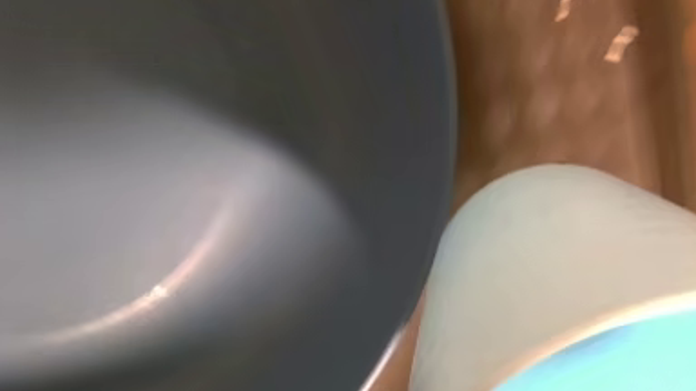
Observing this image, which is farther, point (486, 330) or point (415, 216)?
point (415, 216)

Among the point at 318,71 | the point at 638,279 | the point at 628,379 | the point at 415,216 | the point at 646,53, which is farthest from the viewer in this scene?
the point at 646,53

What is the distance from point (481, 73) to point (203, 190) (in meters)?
0.091

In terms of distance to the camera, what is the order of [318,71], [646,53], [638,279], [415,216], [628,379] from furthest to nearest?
[646,53]
[318,71]
[415,216]
[628,379]
[638,279]

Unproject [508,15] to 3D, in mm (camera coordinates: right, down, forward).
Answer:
(51, -57, 183)

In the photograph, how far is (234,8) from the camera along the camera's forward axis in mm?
162

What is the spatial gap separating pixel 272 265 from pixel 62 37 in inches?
3.13

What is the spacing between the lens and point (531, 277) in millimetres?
83

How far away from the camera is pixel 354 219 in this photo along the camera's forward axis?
163mm

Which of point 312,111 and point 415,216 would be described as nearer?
point 415,216

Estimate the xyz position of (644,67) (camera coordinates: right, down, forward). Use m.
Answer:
(0.103, -0.045, 0.198)

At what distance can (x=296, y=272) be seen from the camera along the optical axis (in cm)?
17.0

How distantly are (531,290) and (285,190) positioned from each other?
102 millimetres

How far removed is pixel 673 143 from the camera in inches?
8.19

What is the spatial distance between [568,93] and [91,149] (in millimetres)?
145

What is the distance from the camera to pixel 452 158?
0.444 ft

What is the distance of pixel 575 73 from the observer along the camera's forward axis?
192 millimetres

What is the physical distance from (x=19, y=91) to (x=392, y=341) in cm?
11.0

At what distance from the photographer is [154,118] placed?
160 mm

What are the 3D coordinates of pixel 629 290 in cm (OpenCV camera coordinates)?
(3.4, 1.1, 6.8)

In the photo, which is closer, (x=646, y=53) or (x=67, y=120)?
(x=67, y=120)

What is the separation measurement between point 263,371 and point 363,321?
0.032 metres

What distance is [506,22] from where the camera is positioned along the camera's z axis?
0.602 ft
